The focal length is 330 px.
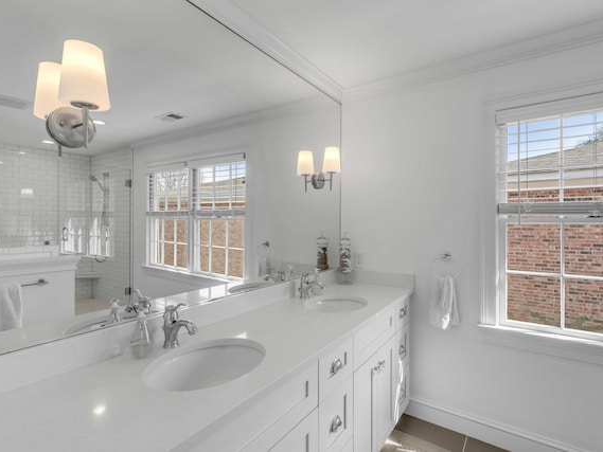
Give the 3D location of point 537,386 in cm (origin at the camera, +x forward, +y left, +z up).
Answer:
(195, -139, -95)

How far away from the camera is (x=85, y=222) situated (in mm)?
1140

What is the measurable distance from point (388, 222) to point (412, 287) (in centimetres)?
49

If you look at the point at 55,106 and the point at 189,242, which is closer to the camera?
the point at 55,106

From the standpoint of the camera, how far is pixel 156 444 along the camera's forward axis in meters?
0.71

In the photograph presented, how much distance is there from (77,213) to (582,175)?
245 centimetres

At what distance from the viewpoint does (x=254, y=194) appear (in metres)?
1.91

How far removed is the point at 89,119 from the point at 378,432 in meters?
2.01

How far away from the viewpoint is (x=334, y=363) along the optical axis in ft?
4.48

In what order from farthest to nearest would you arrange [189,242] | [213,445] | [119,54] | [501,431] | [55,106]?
[501,431] > [189,242] > [119,54] > [55,106] > [213,445]

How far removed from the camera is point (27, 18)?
0.98 m

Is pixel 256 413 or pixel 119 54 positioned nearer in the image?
pixel 256 413

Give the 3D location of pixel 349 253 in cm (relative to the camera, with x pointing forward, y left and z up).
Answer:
(257, -37, -21)

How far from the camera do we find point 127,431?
75 centimetres

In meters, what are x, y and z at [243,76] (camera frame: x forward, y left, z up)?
(1.85, 0.33, 0.84)

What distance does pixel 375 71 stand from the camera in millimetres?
2293

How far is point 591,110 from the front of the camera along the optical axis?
1.82 m

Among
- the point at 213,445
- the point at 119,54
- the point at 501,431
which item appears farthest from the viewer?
the point at 501,431

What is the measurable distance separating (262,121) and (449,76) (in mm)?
1292

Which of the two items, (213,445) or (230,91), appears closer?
(213,445)

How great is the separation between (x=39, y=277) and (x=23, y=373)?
0.93 feet

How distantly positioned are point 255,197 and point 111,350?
105cm

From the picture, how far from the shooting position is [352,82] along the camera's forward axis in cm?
245
